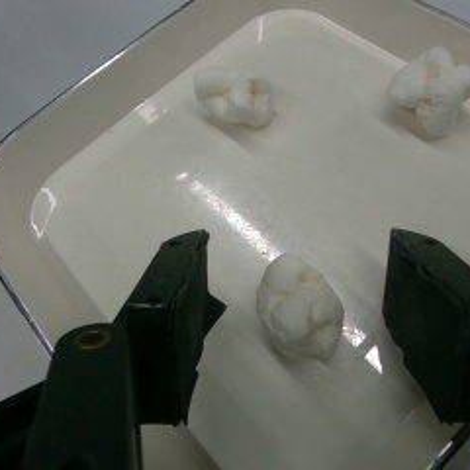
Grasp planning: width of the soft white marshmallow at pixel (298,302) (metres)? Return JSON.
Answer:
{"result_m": 0.019}
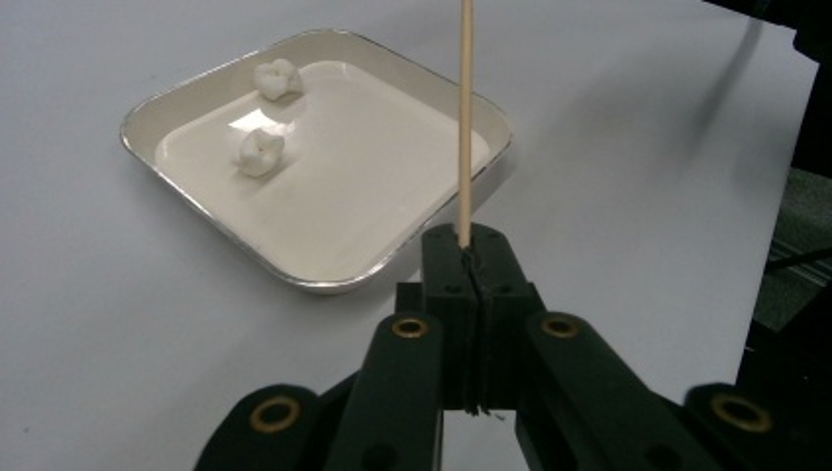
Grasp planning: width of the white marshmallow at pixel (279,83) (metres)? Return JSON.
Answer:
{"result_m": 0.022}
